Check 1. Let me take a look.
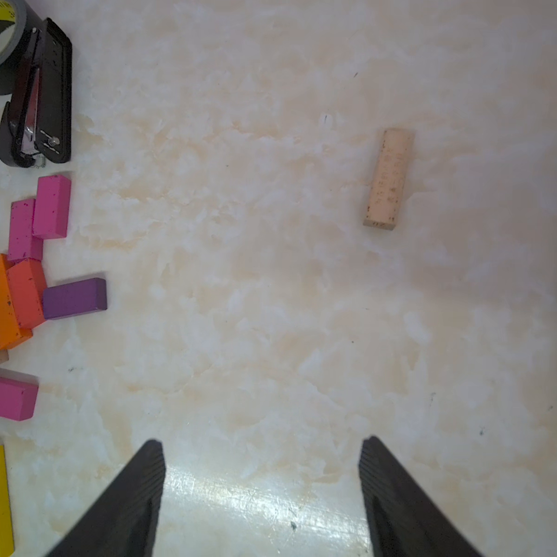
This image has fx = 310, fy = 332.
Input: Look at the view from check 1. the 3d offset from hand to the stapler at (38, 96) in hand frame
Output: 23.2 cm to the left, 10.2 cm up and 30.9 cm forward to get there.
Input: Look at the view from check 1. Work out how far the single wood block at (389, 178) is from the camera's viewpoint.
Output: Approximately 25.8 cm.
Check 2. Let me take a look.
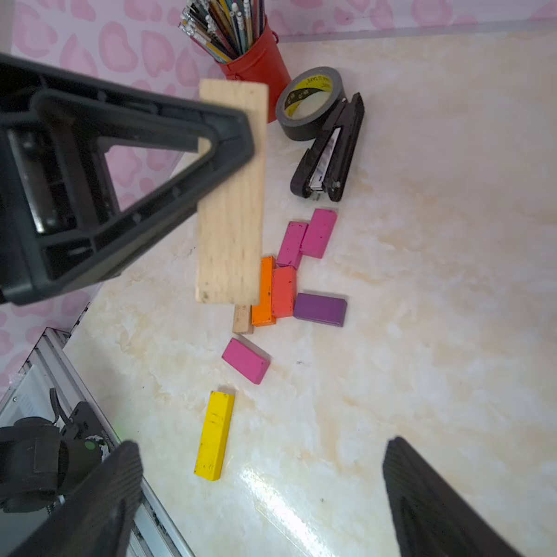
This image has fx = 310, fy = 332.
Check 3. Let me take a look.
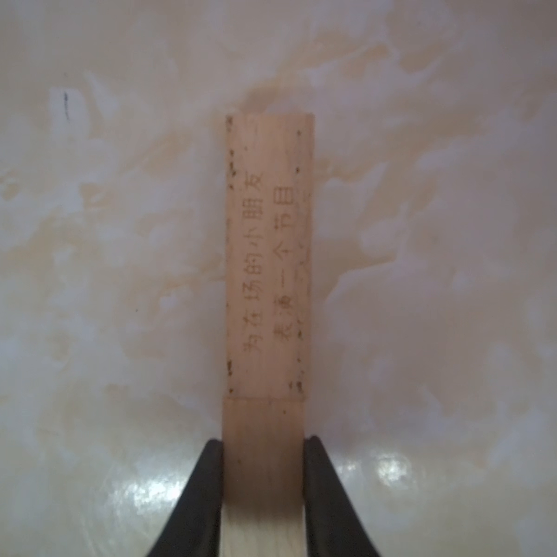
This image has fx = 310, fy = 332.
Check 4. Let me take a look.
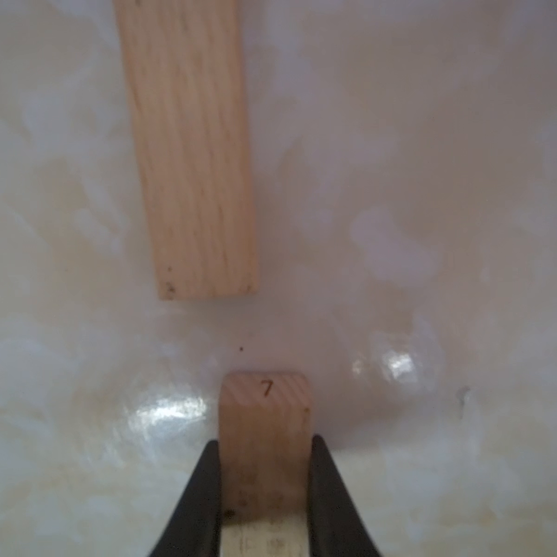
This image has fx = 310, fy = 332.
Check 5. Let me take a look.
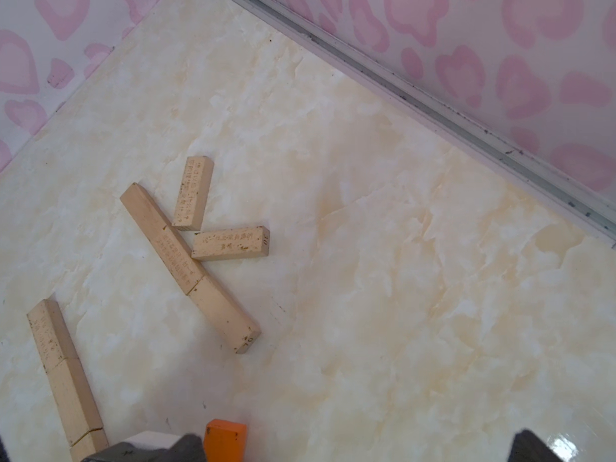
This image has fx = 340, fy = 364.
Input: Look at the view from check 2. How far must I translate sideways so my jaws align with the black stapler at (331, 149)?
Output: It comes to 10.0 cm to the right.
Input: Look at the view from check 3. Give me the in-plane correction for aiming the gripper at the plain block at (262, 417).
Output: That's 0.1 cm to the right and 1.6 cm up.
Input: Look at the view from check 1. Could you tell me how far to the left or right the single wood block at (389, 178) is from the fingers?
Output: Estimate: 10.8 cm to the right.
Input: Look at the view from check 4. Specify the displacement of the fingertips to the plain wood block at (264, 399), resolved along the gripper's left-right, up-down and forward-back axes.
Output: The fingertips need to go 0.2 cm to the right, 2.4 cm up and 0.2 cm back.
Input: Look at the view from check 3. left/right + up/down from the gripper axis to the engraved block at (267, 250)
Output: 0.2 cm to the right and 5.6 cm up should do it.
